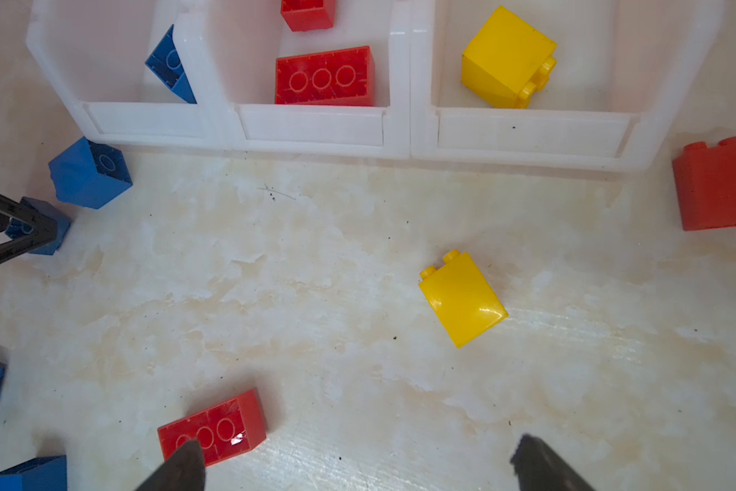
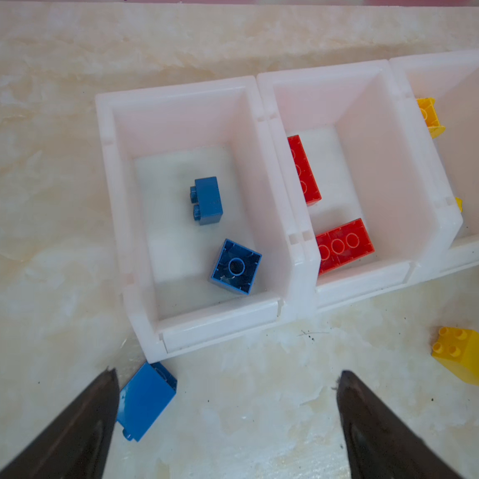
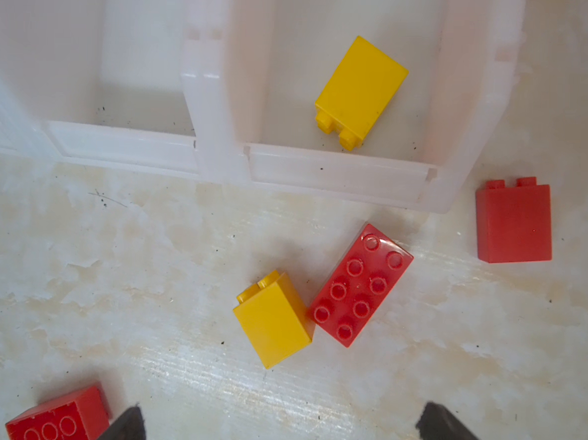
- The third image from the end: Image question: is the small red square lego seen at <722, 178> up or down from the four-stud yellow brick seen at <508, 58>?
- down
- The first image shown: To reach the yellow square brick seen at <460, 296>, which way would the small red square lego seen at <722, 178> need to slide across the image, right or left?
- left
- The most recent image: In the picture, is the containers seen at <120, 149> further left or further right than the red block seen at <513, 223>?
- left
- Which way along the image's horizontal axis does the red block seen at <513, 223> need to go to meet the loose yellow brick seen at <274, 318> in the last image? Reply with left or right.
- left
